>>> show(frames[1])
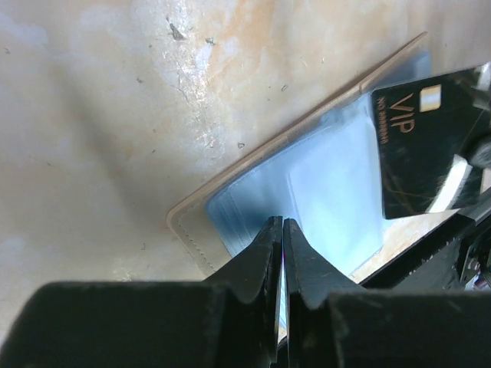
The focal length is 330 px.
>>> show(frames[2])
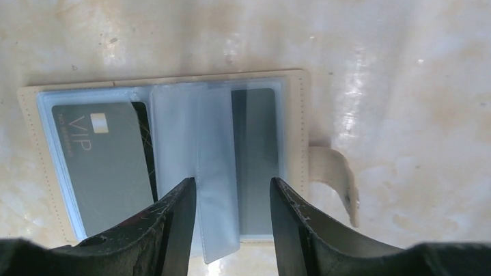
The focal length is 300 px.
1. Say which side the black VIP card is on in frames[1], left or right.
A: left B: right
B
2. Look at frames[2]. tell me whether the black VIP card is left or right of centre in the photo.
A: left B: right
A
